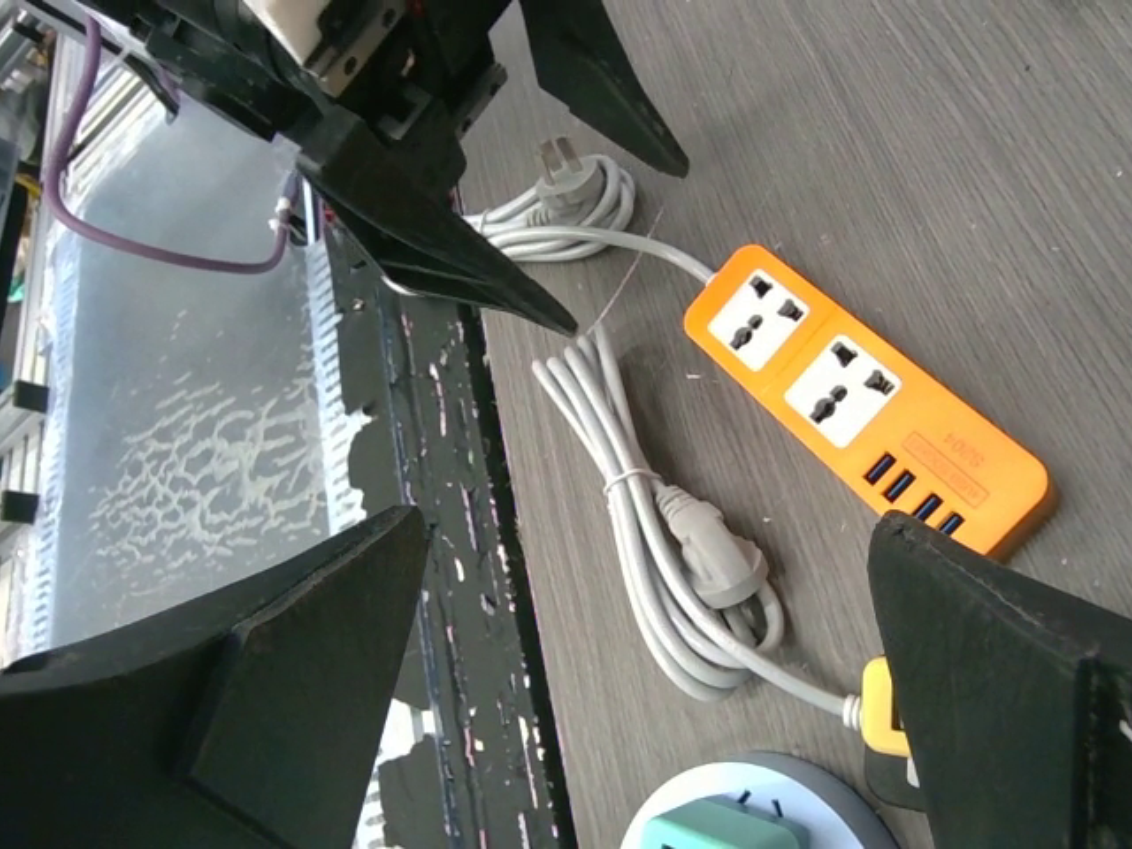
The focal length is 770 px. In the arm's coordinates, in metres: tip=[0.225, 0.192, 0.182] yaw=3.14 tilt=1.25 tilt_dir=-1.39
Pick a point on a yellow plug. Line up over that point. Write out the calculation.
Yellow plug: at (876, 717)
Going straight down, the gripper lands at: (860, 608)
Gap right in the picture ≈ 0.020 m
Gap up in the picture ≈ -0.037 m
Picture right, in the arm's axes = (cos(yaw), sin(yaw)) = (cos(3.14), sin(3.14)) = (-1.000, 0.002)
Picture up, in the arm's axes = (-sin(yaw), cos(yaw)) = (-0.002, -1.000)
Move = gap right × picture right + gap up × picture up = 0.020 × (-1.000, 0.002) + (-0.037) × (-0.002, -1.000) = (-0.020, 0.037) m
Goal = tip + move = (0.225, 0.192) + (-0.020, 0.037) = (0.205, 0.229) m
Distance to move = √((-0.020)² + 0.037²) = 0.042 m
Lined up already (within 0.02 m)? 0.042 ≥ 0.02, so no
